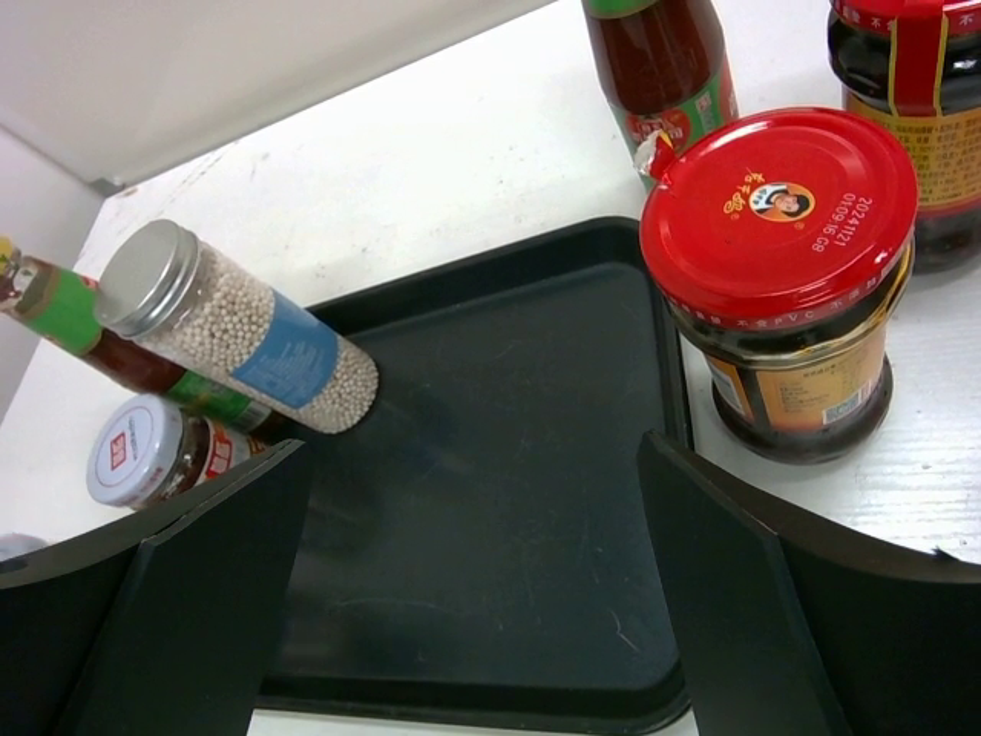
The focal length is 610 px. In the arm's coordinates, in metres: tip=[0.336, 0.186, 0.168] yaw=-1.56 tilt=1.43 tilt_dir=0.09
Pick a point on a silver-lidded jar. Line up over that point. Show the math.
Silver-lidded jar: at (175, 298)
Going straight down, the gripper lands at: (645, 568)
Offset right in the picture ~ -0.155 m
Offset up in the picture ~ 0.106 m
Picture right, in the arm's axes = (cos(yaw), sin(yaw)) = (cos(-1.56), sin(-1.56)) = (0.011, -1.000)
Picture up, in the arm's axes = (-sin(yaw), cos(yaw)) = (1.000, 0.011)
Move = offset right * picture right + offset up * picture up = -0.155 * (0.011, -1.000) + 0.106 * (1.000, 0.011) = (0.104, 0.156) m
Goal = tip + move = (0.336, 0.186) + (0.104, 0.156) = (0.440, 0.342) m
Length of the move = sqrt(0.104**2 + 0.156**2) = 0.187 m
Lined up before the move (within 0.02 m)? 0.187 >= 0.02, so no
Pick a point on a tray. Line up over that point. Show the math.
Tray: at (475, 586)
Going straight down, the gripper lands at: (645, 568)
Offset right in the picture ~ -0.083 m
Offset up in the picture ~ 0.001 m
Picture right, in the arm's axes = (cos(yaw), sin(yaw)) = (cos(-1.56), sin(-1.56)) = (0.011, -1.000)
Picture up, in the arm's axes = (-sin(yaw), cos(yaw)) = (1.000, 0.011)
Move = offset right * picture right + offset up * picture up = -0.083 * (0.011, -1.000) + 0.001 * (1.000, 0.011) = (0.000, 0.083) m
Goal = tip + move = (0.336, 0.186) + (0.000, 0.083) = (0.336, 0.269) m
Length of the move = sqrt(0.000**2 + 0.083**2) = 0.083 m
Lined up before the move (within 0.02 m)? 0.083 >= 0.02, so no
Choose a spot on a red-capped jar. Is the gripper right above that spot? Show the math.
Red-capped jar: at (777, 226)
Going straight down, the gripper lands at: (645, 568)
Offset right in the picture ~ 0.081 m
Offset up in the picture ~ 0.047 m
Picture right, in the arm's axes = (cos(yaw), sin(yaw)) = (cos(-1.56), sin(-1.56)) = (0.011, -1.000)
Picture up, in the arm's axes = (-sin(yaw), cos(yaw)) = (1.000, 0.011)
Move = offset right * picture right + offset up * picture up = 0.081 * (0.011, -1.000) + 0.047 * (1.000, 0.011) = (0.048, -0.080) m
Goal = tip + move = (0.336, 0.186) + (0.048, -0.080) = (0.384, 0.106) m
Length of the move = sqrt(0.048**2 + (-0.080)**2) = 0.093 m
Lined up (within 0.02 m)? 0.093 >= 0.02, so no
